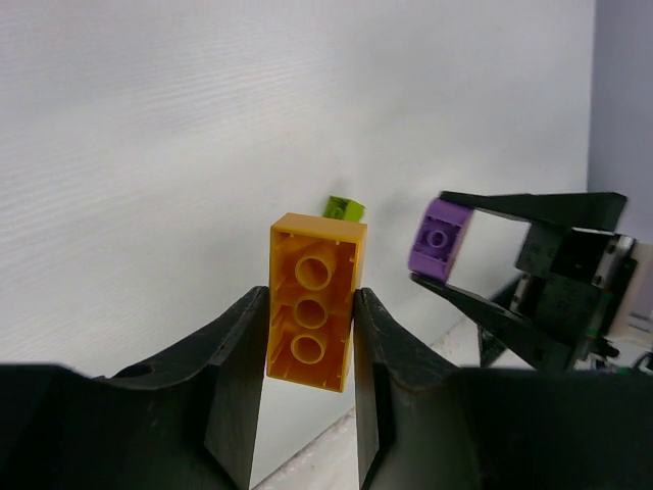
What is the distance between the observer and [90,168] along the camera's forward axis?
0.254 meters

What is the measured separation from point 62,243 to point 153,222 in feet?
0.189

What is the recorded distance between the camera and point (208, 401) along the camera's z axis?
2.86 inches

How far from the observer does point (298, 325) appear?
5.86 inches

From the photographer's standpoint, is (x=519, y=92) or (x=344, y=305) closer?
(x=344, y=305)

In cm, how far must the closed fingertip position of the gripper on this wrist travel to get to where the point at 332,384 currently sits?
3.5

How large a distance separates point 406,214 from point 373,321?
1.135 feet

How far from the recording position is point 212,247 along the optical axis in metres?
0.315

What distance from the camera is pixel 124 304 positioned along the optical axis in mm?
285

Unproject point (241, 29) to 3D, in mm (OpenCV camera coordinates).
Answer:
(-60, -163, 290)

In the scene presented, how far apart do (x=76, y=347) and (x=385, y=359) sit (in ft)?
0.876

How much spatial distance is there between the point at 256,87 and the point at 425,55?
198mm

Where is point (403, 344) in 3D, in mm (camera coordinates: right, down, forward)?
(19, 21, 92)

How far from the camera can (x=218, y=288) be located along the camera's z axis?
12.83 inches

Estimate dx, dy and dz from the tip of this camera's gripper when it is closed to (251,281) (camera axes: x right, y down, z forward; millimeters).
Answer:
(-55, 8, 193)

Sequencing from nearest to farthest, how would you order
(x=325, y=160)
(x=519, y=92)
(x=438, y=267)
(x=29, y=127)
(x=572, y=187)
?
(x=29, y=127) → (x=438, y=267) → (x=325, y=160) → (x=519, y=92) → (x=572, y=187)

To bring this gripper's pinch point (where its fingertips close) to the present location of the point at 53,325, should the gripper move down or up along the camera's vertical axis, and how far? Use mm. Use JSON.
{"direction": "down", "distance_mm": 32}

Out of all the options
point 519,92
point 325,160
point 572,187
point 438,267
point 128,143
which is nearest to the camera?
point 128,143

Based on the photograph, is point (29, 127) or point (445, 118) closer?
point (29, 127)

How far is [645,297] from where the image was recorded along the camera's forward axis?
22.2cm

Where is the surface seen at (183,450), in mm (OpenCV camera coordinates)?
(-22, 32, 63)

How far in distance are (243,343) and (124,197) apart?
0.697 feet

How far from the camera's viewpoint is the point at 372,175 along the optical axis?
39.7cm

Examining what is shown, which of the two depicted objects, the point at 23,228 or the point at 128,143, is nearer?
the point at 23,228

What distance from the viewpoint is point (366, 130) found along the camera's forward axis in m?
0.380

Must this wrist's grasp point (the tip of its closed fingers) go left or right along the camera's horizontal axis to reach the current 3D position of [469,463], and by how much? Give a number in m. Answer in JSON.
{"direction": "right", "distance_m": 0.020}

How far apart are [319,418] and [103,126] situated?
0.342 meters
